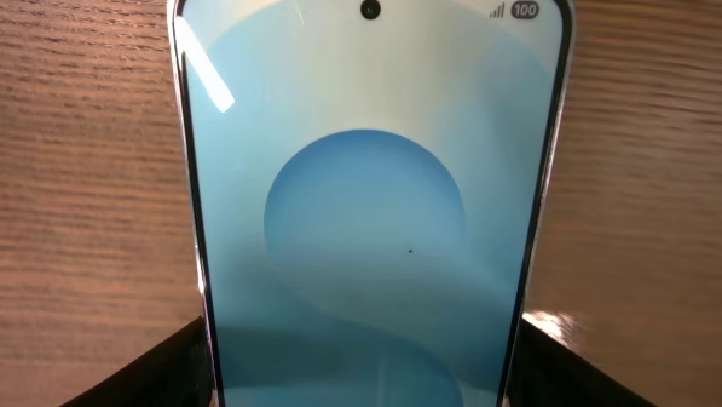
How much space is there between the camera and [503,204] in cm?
8.0

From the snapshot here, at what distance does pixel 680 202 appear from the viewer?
9.7 cm

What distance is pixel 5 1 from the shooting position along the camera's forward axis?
0.265ft

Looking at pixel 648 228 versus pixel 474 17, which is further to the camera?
pixel 648 228

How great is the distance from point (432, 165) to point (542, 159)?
0.072ft

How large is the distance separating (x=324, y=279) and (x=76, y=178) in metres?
0.066

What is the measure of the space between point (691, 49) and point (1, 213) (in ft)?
0.547

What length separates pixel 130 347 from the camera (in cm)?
11.3

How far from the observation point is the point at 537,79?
72 mm

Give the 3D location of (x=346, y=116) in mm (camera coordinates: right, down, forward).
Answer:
(-3, -17, 76)

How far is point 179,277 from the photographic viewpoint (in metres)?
0.104

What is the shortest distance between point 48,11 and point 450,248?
0.098 meters

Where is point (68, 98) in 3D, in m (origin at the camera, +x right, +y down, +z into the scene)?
(-0.066, -0.024, 0.088)

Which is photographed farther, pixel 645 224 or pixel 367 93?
pixel 645 224

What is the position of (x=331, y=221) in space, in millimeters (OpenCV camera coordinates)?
(-6, 4, 82)

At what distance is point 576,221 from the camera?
0.099 metres

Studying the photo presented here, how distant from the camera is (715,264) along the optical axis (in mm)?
104

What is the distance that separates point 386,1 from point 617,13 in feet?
0.169

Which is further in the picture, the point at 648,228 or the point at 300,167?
the point at 648,228

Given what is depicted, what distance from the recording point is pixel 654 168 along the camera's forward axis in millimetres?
94
